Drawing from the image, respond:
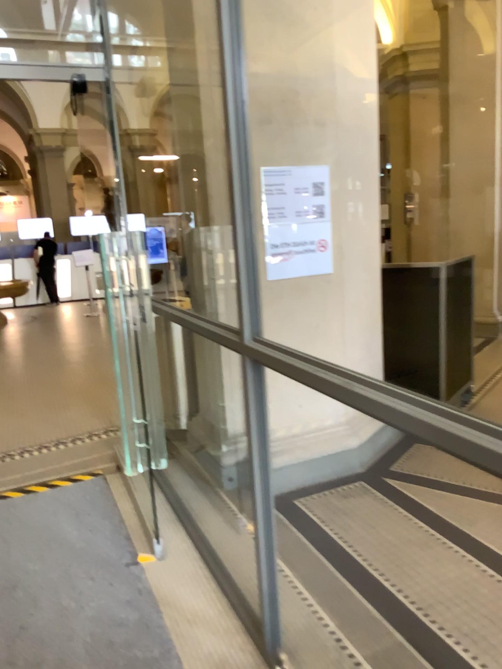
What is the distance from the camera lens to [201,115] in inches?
119

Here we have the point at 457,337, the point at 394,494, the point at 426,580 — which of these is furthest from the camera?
the point at 457,337

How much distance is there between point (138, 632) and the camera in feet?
6.94

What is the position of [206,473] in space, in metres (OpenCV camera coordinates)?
(-0.29, 0.89, 3.50)

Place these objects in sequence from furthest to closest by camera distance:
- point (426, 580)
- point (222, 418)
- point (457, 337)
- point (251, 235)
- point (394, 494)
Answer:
point (457, 337)
point (222, 418)
point (394, 494)
point (426, 580)
point (251, 235)

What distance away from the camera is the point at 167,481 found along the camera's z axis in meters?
3.41

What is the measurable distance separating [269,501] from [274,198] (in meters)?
1.81

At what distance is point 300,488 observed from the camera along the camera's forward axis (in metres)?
3.24

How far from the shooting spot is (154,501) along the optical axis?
3.16m

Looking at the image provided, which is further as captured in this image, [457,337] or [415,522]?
[457,337]

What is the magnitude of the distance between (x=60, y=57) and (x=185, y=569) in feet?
9.30

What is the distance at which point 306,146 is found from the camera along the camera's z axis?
3.06 meters

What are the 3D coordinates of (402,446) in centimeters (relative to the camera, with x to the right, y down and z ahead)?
(100, 76, 368)

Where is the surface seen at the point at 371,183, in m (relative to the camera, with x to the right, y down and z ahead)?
(0.74, -0.92, 3.41)

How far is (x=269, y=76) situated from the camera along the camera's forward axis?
9.51 ft

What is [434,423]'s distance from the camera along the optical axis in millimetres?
964

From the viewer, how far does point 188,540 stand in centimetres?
275

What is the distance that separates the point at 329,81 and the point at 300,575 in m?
2.58

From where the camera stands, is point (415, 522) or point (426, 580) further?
point (415, 522)

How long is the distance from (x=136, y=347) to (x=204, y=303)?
2.80ft

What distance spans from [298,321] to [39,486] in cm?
194

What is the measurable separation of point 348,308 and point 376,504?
45.2 inches

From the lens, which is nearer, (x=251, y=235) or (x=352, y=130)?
(x=251, y=235)
